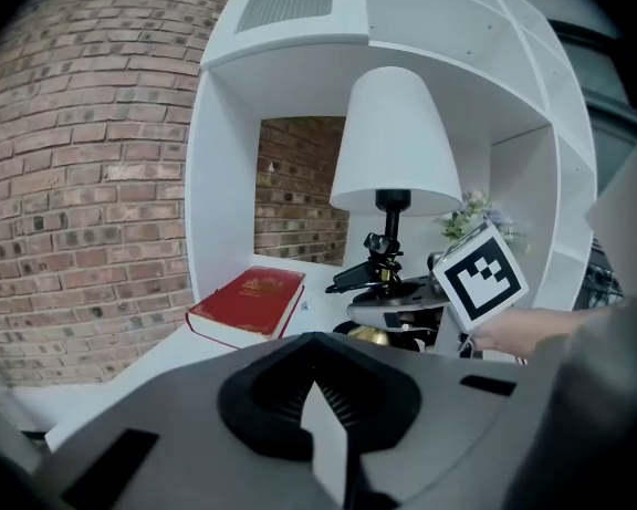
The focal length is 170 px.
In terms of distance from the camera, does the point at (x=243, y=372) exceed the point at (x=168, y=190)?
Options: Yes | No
No

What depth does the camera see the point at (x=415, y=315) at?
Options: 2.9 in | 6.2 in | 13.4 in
6.2 in

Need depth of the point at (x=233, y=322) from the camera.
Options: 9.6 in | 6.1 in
9.6 in

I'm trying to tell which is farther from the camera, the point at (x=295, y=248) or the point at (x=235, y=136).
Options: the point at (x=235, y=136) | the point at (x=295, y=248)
the point at (x=295, y=248)

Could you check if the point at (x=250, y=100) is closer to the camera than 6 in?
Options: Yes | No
No

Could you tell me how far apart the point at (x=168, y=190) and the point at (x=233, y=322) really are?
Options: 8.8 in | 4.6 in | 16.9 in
16.9 in

